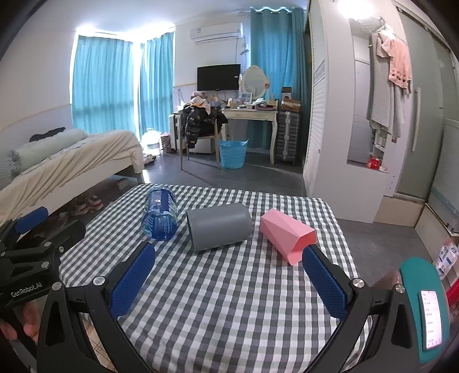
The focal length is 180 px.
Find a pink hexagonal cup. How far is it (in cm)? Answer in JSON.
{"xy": [287, 233], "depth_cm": 25.8}
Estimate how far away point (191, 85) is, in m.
2.58
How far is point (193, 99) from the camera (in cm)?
161.6
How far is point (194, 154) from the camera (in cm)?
267.5
